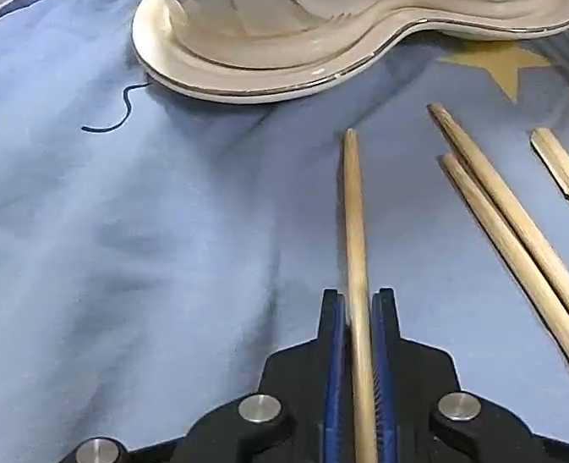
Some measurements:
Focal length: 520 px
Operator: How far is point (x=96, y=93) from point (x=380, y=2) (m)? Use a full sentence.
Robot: The estimated distance from point (x=380, y=2) to point (x=96, y=93) is 0.105 m.
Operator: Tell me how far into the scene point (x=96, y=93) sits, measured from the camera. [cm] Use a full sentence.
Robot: Along the camera's viewing axis, point (x=96, y=93) is 17.8 cm out.
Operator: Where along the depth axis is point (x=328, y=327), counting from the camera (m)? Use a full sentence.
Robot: The depth of point (x=328, y=327) is 0.108 m.
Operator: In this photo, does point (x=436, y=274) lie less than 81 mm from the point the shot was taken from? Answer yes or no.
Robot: No.
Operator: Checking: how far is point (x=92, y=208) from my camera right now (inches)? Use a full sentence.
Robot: In camera coordinates, point (x=92, y=208) has a depth of 5.9 in.
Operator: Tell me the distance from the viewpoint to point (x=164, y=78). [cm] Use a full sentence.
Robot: From the viewpoint of this photo, point (x=164, y=78) is 16.0 cm away.
